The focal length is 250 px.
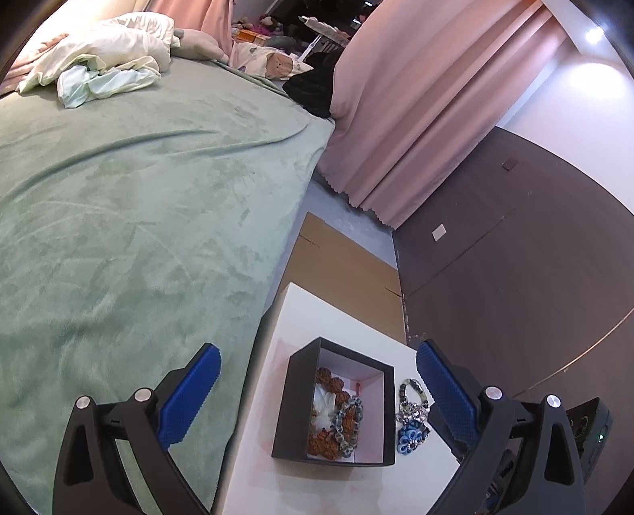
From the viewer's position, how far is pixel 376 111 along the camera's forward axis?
4.265 ft

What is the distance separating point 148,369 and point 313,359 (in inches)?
6.06

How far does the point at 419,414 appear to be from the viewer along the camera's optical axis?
28.8 centimetres

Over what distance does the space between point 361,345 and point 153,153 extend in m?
0.469

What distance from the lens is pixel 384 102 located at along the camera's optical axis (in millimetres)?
1253

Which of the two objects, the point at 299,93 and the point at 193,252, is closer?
the point at 193,252

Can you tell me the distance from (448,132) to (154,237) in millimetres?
1618

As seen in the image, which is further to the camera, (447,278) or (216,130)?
(447,278)

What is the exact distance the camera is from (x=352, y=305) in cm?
110.0

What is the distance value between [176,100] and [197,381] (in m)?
0.759

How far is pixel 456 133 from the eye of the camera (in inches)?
49.20

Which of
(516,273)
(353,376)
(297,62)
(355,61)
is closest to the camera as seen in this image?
(353,376)

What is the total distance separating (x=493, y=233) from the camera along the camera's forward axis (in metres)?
0.954

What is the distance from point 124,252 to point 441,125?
1.608 metres

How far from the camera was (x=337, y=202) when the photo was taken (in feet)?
5.543

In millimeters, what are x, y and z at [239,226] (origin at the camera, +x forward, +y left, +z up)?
(353, 115, 47)

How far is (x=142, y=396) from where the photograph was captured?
0.059 m

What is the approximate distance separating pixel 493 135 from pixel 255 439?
191.2 cm

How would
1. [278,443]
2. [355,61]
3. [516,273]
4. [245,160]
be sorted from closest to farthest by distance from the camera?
[278,443], [245,160], [516,273], [355,61]

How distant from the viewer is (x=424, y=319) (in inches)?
43.77

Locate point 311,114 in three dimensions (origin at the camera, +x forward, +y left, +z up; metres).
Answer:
(1.143, 0.032, 0.750)

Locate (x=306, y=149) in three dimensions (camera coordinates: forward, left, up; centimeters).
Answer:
(73.9, 3.4, 34.7)

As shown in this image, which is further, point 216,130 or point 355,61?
point 355,61
